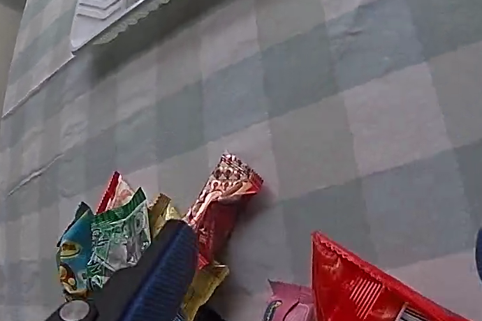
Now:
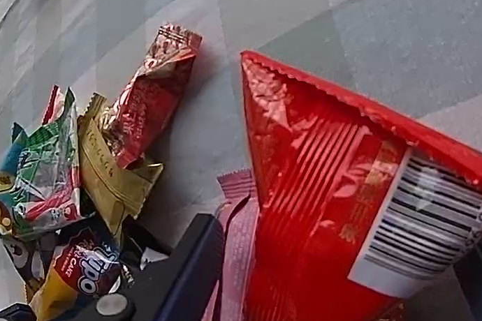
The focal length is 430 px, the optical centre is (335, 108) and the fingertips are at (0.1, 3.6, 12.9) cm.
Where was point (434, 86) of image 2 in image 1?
[423, 245]
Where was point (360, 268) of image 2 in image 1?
out of view
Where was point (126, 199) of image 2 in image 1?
[196, 288]
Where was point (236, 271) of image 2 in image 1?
out of view
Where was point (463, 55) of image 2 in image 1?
[445, 227]
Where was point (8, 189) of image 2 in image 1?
[77, 257]
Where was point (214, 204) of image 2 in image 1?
[265, 298]
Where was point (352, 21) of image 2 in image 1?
[374, 192]
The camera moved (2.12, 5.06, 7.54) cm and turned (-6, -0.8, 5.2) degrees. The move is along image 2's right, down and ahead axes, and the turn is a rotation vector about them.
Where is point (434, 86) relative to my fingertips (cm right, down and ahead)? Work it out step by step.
Same point in image 1: (423, 245)
Lens distortion: too large to triangulate
Depth by eye ≈ 14.0 cm
Right of the camera = (x − centre x) × depth ÷ focal length = (434 − 335) × 14.0 ÷ 430 = 3.2 cm
Down from the camera = (y − centre y) × depth ÷ focal length = (86 − 108) × 14.0 ÷ 430 = -0.7 cm
From the fingertips = (right, down, depth) − fingertips = (3.2, -0.7, 14.0) − (0.1, 3.6, 12.9) = (3.1, -4.3, 1.1) cm
Between the fingers? no
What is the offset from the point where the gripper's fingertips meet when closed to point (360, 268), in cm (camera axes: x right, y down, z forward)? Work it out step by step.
Same point in image 1: out of view, so can't triangulate
Depth by eye ≈ 8.6 cm
Right of the camera ≈ 0.5 cm
Down from the camera ≈ 3.4 cm
From the fingertips = (right, down, depth) − fingertips = (0.5, 3.4, 8.6) − (0.1, 3.6, 12.9) = (0.4, -0.2, -4.3) cm
Between the fingers? maybe
